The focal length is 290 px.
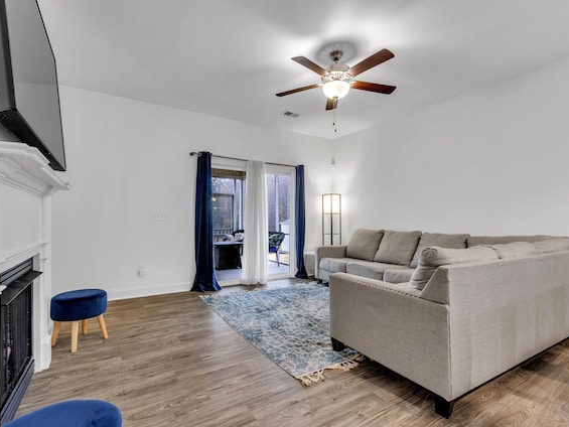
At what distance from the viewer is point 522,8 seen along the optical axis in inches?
91.8

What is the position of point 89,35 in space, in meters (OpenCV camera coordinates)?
(-1.80, -1.64, 2.58)

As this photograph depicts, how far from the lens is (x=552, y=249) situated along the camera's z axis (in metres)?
2.34

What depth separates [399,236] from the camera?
430 cm

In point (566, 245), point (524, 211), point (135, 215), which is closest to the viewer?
point (566, 245)

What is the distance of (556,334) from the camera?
231 cm

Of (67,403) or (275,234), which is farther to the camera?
(275,234)

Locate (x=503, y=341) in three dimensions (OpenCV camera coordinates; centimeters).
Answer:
(136, 80, 182)

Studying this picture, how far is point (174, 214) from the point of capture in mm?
4326

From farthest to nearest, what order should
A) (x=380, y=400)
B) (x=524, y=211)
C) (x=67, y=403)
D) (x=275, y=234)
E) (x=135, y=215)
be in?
(x=275, y=234) > (x=135, y=215) > (x=524, y=211) > (x=380, y=400) > (x=67, y=403)

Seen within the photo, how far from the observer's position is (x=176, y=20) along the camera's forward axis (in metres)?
2.41

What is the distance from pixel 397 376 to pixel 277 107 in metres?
3.71

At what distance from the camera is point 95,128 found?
148 inches

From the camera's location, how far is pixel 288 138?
552cm

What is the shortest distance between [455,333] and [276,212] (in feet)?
14.3

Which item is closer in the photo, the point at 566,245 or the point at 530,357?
the point at 530,357

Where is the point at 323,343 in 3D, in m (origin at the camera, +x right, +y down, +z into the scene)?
(0.34, 1.14, 2.51)

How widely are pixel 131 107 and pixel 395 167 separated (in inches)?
165

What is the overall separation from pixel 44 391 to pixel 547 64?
542cm

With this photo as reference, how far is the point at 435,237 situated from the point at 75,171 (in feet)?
15.9

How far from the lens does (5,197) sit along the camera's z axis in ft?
4.24

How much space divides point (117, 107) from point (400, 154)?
4355 millimetres

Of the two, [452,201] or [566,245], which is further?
[452,201]
